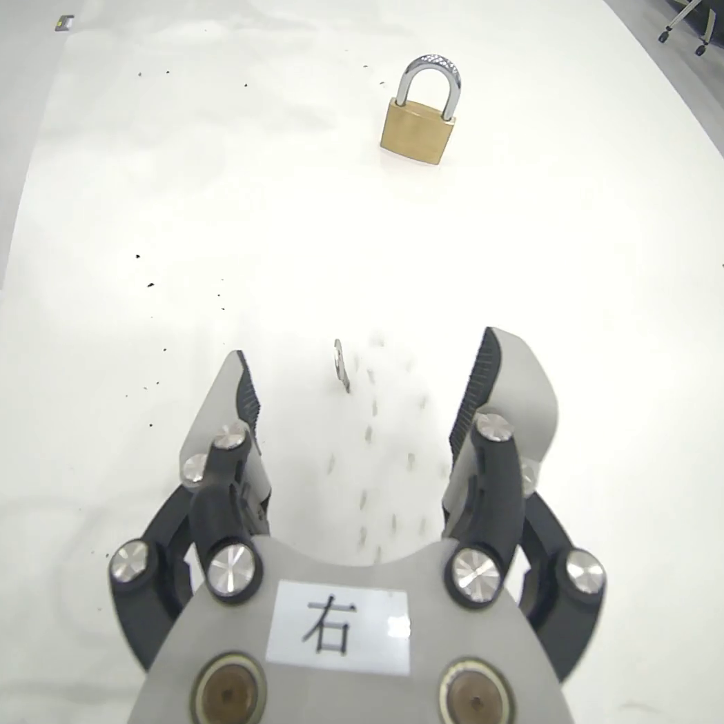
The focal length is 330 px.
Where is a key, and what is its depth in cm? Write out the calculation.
Location: (341, 366)
Opposite edges: (334, 340), (345, 389)
Size in the image = √((345 − 334)² + (389 − 340)²) = 50 px
Real size ≈ 2.7 cm
Distance = focal length × real size / size in the image = 330 × 2.7 / 50 = 17.8 cm
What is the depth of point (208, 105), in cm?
23.6
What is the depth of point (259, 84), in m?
0.25
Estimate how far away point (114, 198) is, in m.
0.20
